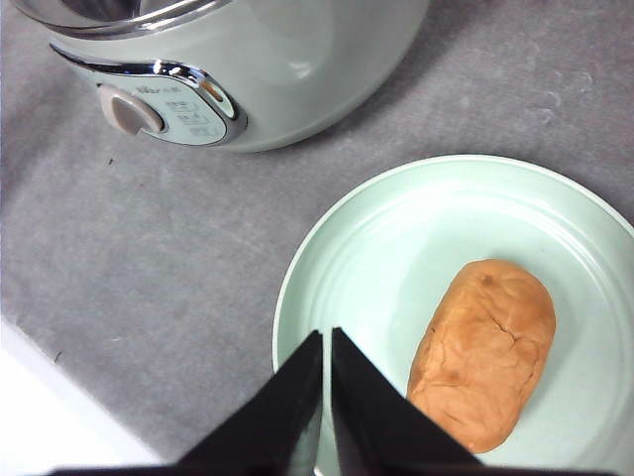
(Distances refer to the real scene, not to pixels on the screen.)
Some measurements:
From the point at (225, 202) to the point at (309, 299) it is 0.11 m.
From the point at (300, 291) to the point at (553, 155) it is 0.17 m.
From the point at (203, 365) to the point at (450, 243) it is 0.18 m.
